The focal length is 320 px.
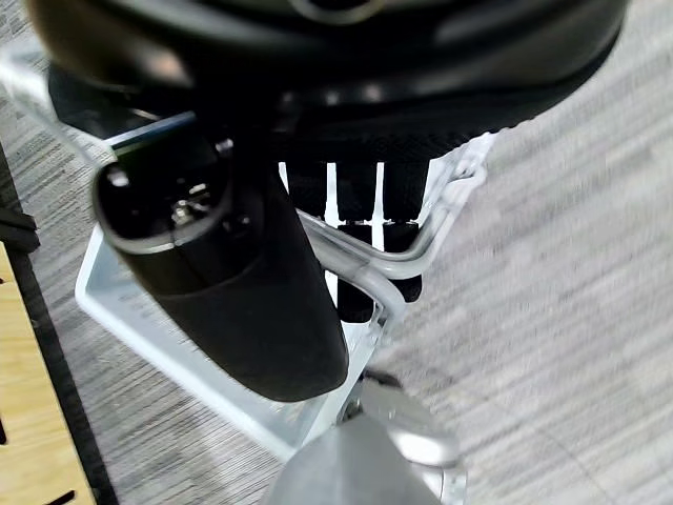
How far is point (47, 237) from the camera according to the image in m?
0.784

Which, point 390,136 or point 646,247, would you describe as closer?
point 390,136

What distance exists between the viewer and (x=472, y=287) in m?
0.602

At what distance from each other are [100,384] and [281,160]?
0.872m

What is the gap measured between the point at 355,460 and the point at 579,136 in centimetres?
70.5

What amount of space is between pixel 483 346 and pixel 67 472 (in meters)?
0.784

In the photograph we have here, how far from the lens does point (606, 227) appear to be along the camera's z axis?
57.5 cm

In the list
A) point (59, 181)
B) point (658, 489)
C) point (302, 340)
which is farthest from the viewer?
point (59, 181)

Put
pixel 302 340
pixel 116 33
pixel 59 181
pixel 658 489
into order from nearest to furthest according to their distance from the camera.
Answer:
pixel 116 33 → pixel 302 340 → pixel 658 489 → pixel 59 181

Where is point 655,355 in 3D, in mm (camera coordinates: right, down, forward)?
(549, 161, 535)

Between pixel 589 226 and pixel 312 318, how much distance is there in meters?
0.696

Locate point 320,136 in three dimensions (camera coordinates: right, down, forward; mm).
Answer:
(-3, -23, 58)

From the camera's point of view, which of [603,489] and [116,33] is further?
[603,489]

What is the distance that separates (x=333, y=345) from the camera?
84 mm

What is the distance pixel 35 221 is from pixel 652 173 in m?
1.359

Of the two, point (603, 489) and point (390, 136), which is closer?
point (390, 136)

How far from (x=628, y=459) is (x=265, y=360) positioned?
2.445 feet

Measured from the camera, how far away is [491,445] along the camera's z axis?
56.2 cm

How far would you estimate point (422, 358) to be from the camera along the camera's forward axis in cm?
60.1

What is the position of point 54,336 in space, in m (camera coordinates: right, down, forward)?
(-0.645, 0.172, 0.724)

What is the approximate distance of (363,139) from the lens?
61mm

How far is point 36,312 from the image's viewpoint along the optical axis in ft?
2.410

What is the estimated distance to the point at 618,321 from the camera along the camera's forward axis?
552 mm
